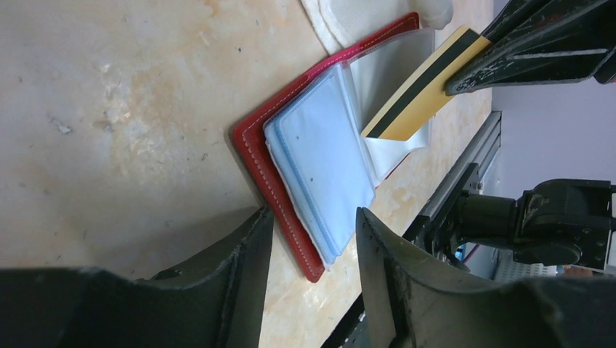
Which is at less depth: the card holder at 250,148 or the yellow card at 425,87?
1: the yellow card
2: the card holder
2
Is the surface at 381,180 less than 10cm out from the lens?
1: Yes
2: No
2
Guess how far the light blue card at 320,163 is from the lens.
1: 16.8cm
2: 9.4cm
1
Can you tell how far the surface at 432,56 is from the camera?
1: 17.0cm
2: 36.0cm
1
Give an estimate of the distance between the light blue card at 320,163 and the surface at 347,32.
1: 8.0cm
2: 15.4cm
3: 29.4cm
1
